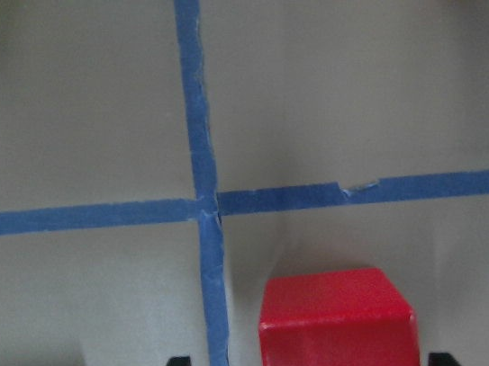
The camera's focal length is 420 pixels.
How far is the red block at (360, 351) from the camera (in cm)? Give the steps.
Actual size ≈ 4.9 cm
Endpoints: (261, 358), (419, 348)
Size in pixels = sqrt((419 - 261)^2 + (358 - 348)^2) = 158 px
Distance = focal length * actual size / size in pixels = 420 * 4.9 / 158 = 13.0 cm
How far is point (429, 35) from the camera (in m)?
0.161
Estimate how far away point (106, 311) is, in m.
0.182
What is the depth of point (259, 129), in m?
0.169
